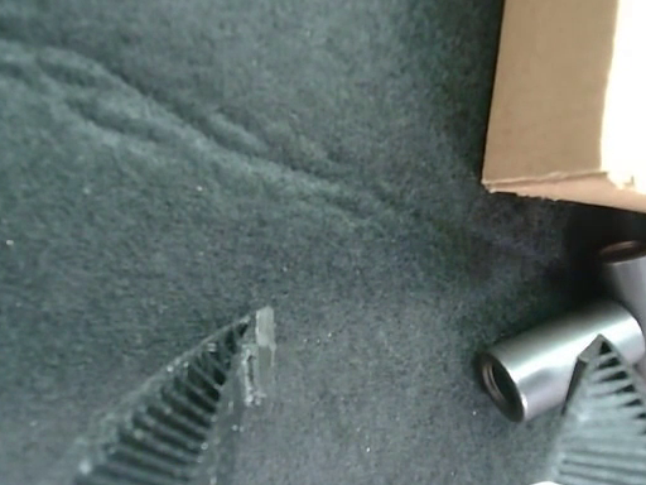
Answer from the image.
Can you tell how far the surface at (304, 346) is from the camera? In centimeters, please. 12 cm.
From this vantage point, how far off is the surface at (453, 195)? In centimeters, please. 13 cm.
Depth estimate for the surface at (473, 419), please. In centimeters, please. 13 cm.
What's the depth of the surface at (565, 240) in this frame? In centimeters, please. 14 cm.
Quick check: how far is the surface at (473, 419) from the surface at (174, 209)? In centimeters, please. 8 cm.
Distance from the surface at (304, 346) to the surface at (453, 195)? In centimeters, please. 5 cm.
